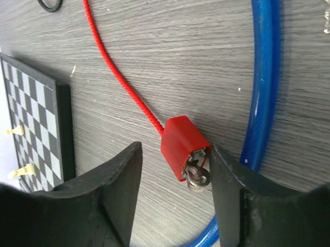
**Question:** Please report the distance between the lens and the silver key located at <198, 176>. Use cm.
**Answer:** Estimated at 13.7 centimeters.

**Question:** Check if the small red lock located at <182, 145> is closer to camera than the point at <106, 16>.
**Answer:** Yes

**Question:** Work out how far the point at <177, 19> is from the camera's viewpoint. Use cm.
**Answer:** Close to 15.4 centimeters.

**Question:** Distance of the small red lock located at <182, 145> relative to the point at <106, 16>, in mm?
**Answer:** Just about 156 millimeters.

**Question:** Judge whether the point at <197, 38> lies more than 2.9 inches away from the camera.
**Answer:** Yes

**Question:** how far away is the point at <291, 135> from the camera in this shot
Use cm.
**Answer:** Approximately 11.3 centimeters.

